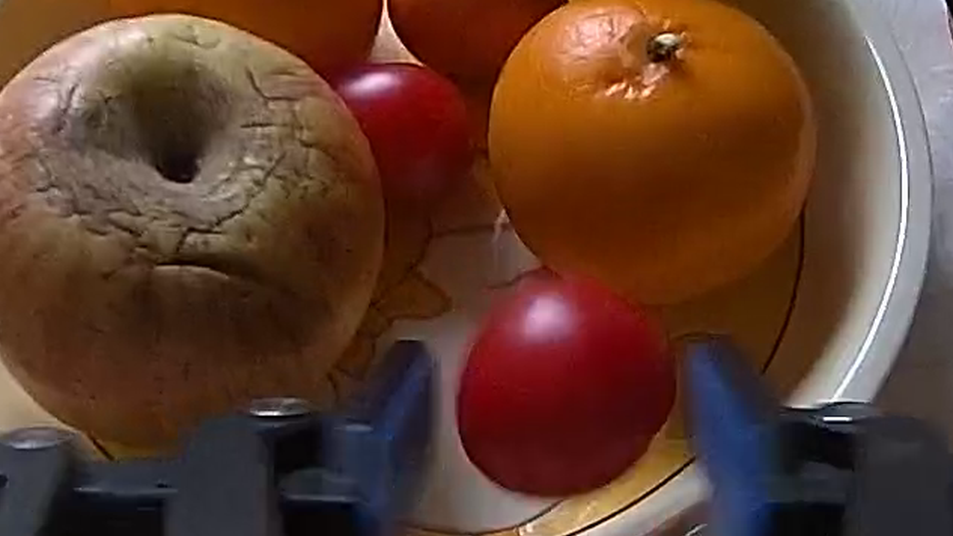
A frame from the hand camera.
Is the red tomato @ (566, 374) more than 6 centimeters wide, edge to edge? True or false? false
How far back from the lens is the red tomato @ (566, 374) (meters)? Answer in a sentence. The camera is separated from the red tomato @ (566, 374) by 0.142 meters.
